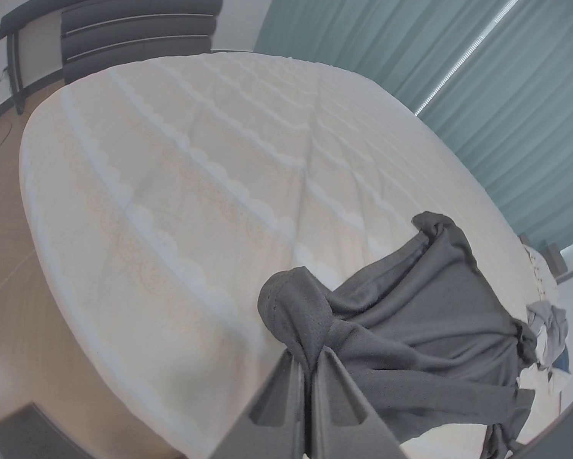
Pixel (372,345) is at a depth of 5 inches.
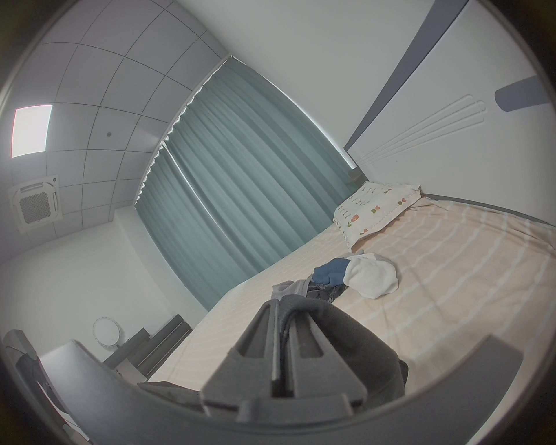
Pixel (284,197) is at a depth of 65 inches.
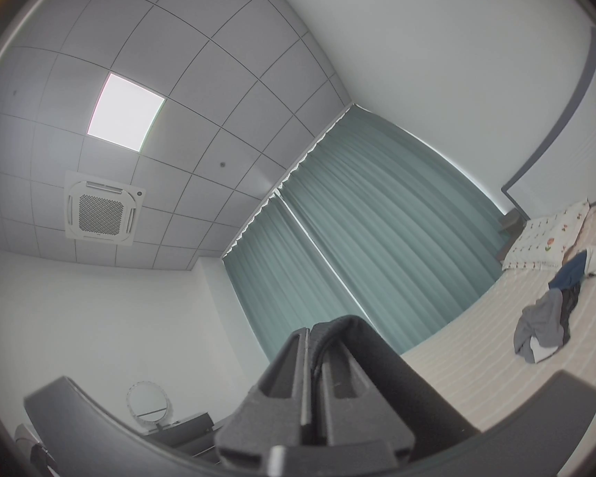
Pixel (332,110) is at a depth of 80 inches.
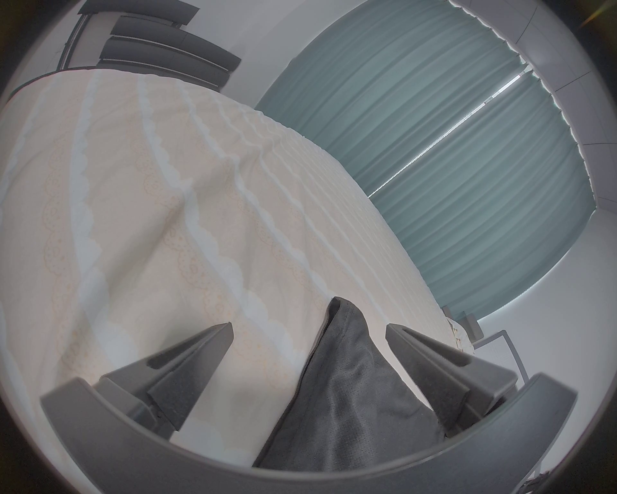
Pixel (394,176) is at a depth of 48 inches.
